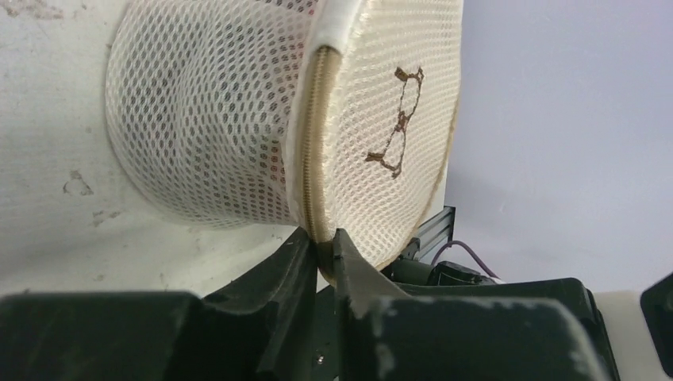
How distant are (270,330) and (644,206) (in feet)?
2.390

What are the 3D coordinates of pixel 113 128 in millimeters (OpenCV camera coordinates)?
(-112, -34, 172)

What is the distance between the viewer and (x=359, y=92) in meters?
0.129

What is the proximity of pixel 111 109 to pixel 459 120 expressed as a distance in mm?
658

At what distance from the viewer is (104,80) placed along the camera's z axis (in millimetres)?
172

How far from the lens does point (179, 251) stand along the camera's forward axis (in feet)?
0.729

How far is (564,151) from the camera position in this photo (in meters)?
0.614

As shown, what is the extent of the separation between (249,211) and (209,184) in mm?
22

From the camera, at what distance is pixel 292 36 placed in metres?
0.131

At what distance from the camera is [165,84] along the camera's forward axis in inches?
6.20

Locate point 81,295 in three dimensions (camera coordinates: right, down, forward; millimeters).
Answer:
(-26, 10, 34)

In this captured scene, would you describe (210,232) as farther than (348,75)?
Yes

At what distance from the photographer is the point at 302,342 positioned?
0.370 ft

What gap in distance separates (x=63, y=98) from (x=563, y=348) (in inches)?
8.05

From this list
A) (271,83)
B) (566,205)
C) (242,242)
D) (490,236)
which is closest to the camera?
(271,83)

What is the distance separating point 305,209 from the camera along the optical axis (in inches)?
4.84

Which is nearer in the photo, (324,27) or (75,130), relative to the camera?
(324,27)
